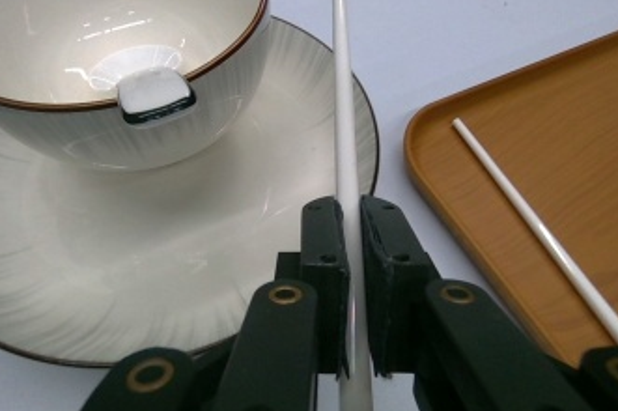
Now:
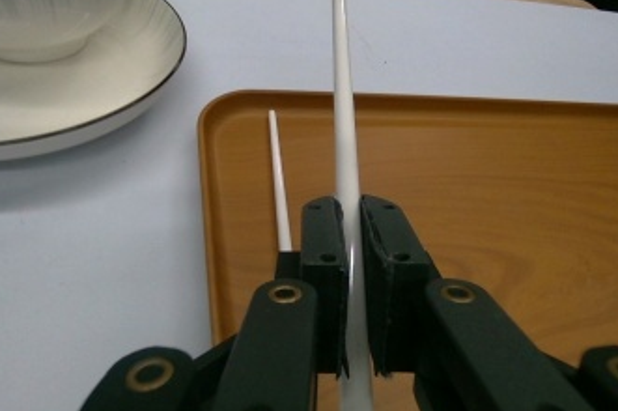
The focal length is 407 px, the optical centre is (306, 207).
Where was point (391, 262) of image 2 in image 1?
on the gripper
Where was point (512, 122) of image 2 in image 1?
out of view
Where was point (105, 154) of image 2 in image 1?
hidden
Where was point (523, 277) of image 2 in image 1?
out of view
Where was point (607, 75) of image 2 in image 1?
out of view
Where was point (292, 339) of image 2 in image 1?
on the gripper
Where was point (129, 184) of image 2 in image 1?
hidden
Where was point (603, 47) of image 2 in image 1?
out of view
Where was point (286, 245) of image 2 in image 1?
[583, 281]
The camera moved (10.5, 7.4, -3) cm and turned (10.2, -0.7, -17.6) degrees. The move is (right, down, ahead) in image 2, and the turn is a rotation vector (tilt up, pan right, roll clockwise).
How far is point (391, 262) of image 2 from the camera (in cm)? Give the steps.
Same point in image 1: it moves with the camera, so can't triangulate
Estimated depth ≈ 7.6 cm
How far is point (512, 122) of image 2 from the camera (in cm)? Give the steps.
Same point in image 1: out of view, so can't triangulate
Estimated depth ≈ 29.2 cm
